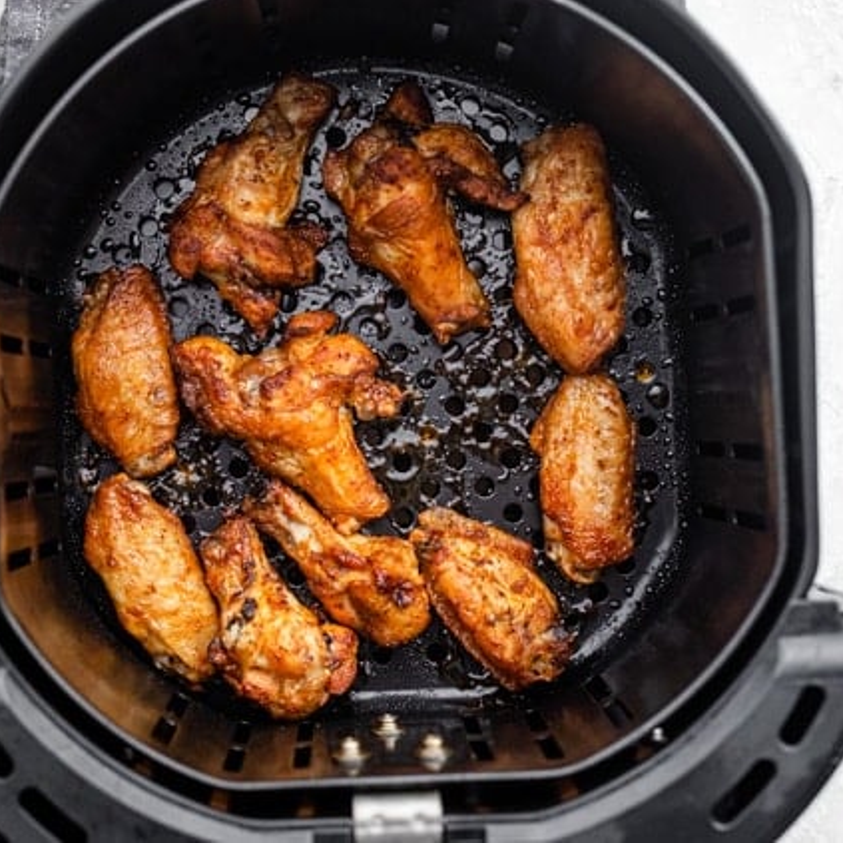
**In this photo, does point (602,672) lie less than 280 mm from the point the shot was taken from? Yes or no?**
no

**distance the perforated basket bottom at pixel (443,389) and point (417,295)**
32 mm

**What's the camera's distance to the perforated basket bottom at pixel (443,389)?**
625 mm

**Q: distance between point (602,672) and point (485,646)?**
41 mm

**Tell me the distance between the camera and point (485,646).**
606 mm

**Give me the range from the camera to point (325,128).**
630 mm

**Distance of point (417,295) from camera < 270 mm? Yes or no?**
no

